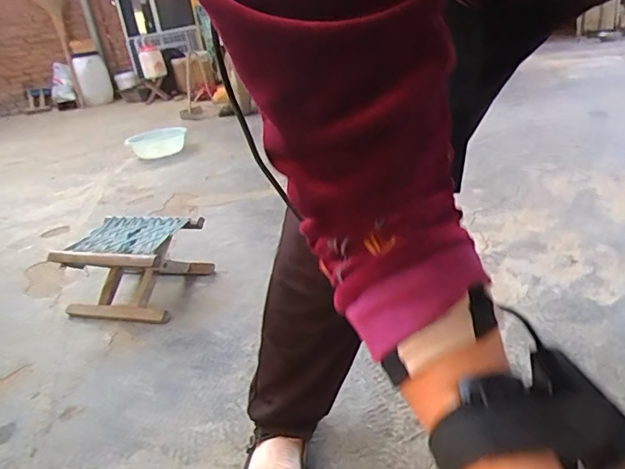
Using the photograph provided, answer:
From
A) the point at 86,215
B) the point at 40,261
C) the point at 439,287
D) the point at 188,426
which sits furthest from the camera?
the point at 86,215

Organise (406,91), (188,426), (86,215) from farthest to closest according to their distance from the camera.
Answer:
1. (86,215)
2. (188,426)
3. (406,91)

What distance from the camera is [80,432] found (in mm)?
823

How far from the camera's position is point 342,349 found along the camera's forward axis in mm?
577

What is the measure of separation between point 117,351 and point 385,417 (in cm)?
61.3

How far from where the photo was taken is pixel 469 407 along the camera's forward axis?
20.9 cm

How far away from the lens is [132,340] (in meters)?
1.060

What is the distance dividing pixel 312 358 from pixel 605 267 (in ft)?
2.565

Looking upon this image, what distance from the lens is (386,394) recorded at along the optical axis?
2.561ft

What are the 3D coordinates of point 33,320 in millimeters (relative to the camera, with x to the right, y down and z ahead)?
(-726, 223, 1243)

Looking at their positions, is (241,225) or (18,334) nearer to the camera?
(18,334)

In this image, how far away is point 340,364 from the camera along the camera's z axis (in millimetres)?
598

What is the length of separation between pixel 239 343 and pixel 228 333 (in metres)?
0.055

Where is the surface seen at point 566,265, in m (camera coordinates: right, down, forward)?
(0.565, 0.069, 1.063)

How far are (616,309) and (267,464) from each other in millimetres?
694

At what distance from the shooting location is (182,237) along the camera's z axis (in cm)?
148.3

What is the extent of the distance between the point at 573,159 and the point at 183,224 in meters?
1.371

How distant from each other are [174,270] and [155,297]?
4.57 inches

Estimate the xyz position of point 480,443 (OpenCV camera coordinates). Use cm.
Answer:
(7.0, 8.7, 19.9)

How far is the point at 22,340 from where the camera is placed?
1146 mm

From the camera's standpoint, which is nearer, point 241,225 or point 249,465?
point 249,465

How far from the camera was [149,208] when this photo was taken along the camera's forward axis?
198.0 centimetres

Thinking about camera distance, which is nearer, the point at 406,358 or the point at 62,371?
the point at 406,358
